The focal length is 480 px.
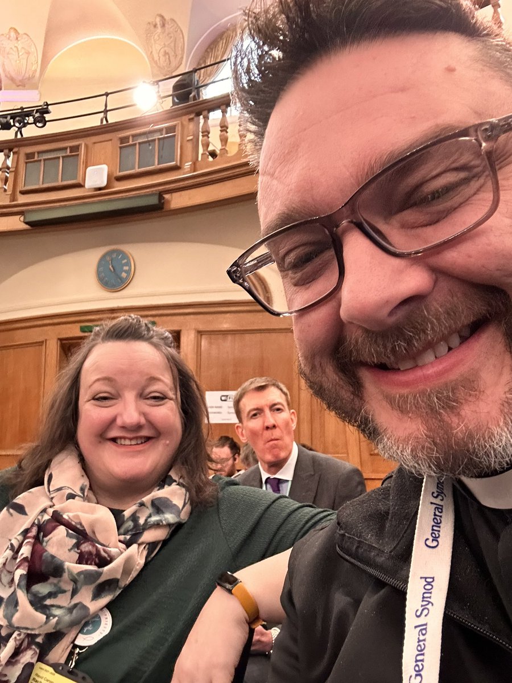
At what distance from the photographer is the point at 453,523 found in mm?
606

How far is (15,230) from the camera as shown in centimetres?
580

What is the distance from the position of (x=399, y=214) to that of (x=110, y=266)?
5.60m

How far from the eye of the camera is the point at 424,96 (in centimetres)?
61

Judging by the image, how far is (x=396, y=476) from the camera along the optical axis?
0.75 meters

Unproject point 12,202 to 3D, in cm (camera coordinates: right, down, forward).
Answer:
(-296, -170, 590)

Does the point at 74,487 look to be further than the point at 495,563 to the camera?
Yes

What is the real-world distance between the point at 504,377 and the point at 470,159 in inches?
10.2

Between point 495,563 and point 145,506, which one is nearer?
point 495,563

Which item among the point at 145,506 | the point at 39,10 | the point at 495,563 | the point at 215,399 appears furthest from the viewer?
the point at 39,10

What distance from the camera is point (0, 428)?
5.97 metres

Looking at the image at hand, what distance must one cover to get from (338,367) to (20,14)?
10420 millimetres

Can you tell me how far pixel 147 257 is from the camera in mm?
5703

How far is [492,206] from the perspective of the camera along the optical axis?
545mm

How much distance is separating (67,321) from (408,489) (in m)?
5.76

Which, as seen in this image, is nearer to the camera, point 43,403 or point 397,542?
point 397,542

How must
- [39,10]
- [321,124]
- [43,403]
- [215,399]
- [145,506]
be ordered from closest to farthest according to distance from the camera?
1. [321,124]
2. [145,506]
3. [43,403]
4. [215,399]
5. [39,10]

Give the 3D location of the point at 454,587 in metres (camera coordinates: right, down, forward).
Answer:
(0.24, 0.29, 0.58)

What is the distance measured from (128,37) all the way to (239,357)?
7082 mm

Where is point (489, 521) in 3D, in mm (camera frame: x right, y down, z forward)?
(289, 223, 599)

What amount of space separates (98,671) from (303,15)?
4.65 feet

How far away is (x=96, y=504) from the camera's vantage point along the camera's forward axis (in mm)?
1400

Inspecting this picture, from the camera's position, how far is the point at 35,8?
8.40m
